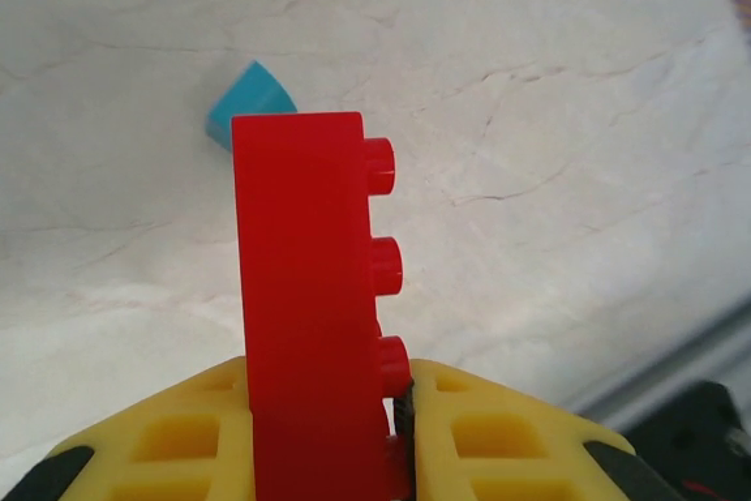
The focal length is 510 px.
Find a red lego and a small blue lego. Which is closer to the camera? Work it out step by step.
Red lego: at (322, 367), depth ~ 7.2 cm
Small blue lego: at (256, 93), depth ~ 21.3 cm
Compare the depths: 7.2 < 21.3
Answer: red lego
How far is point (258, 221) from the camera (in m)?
0.072
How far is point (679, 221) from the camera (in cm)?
31.2
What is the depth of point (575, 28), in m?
0.307
